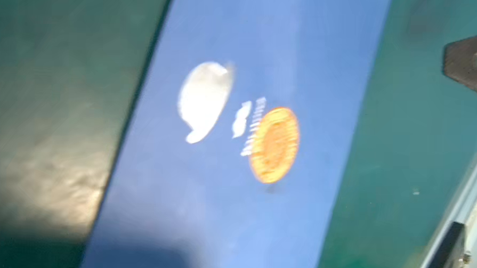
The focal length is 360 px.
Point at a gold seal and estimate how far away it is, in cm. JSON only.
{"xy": [276, 138], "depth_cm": 12.7}
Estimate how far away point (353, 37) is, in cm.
15.4
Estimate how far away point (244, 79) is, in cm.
11.0
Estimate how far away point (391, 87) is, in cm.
19.1
